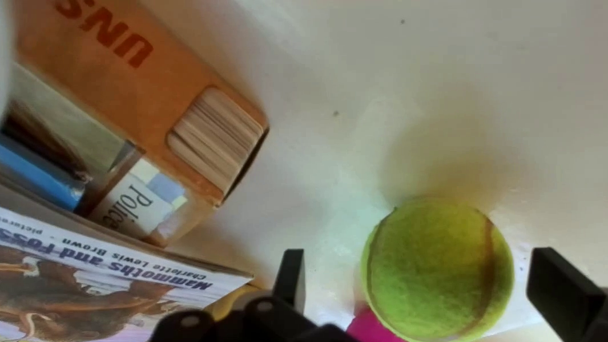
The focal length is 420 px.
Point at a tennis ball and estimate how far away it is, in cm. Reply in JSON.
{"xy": [438, 260], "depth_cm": 15.6}
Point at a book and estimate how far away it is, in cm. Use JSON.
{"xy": [128, 106], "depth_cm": 13.9}
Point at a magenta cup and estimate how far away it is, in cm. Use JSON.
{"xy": [367, 330], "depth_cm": 24.9}
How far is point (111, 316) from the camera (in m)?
0.232
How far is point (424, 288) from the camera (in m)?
0.155
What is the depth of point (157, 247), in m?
0.177
